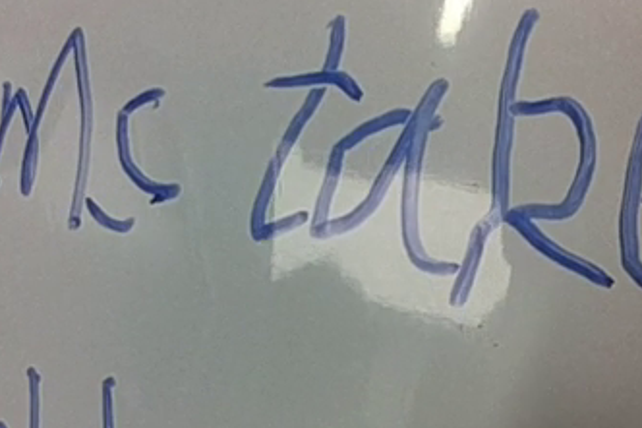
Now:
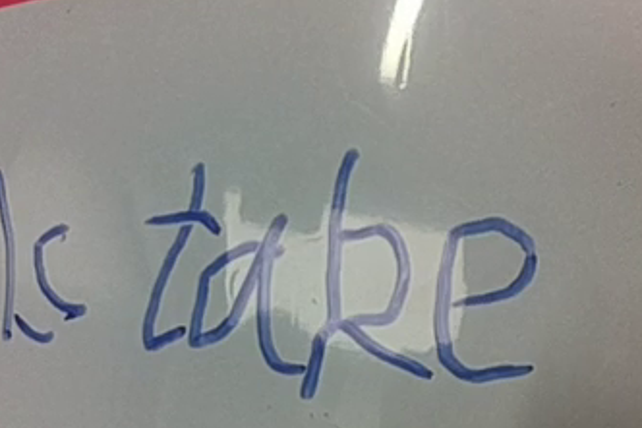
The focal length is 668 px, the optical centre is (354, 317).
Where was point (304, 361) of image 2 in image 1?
[458, 258]
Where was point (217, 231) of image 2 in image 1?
[357, 96]
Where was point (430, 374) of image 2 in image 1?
[610, 282]
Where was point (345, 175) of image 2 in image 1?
[522, 38]
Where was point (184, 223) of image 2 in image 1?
[315, 86]
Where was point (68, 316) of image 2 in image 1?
[155, 199]
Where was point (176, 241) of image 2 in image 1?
[304, 107]
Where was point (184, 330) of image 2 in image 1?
[306, 216]
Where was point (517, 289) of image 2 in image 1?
out of view
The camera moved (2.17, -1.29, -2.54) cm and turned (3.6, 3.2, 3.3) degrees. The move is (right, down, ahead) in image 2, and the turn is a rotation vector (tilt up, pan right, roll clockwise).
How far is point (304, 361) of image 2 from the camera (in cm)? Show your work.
In image 1: (458, 258)
Lens distortion: small
With the camera's turn undone = (458, 258) rotated by (-3.6, -3.2, -3.3) degrees = (417, 296)
Shift in x = 417 - 304 = 113 px
Pixels from centre = 417 - 354 = 63 px
Depth = (focal length · move right - pixels from centre · move ahead) / shift = (668 · 2.17 - 63 · (-2.54)) / 113 = (1449.56 - (-160.02)) / 113 = 1609.58 / 113 = 14.2 cm
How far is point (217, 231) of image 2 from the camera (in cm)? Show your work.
In image 1: (357, 96)
Lens distortion: too large to triangulate
Depth by eye ≈ 14.1 cm
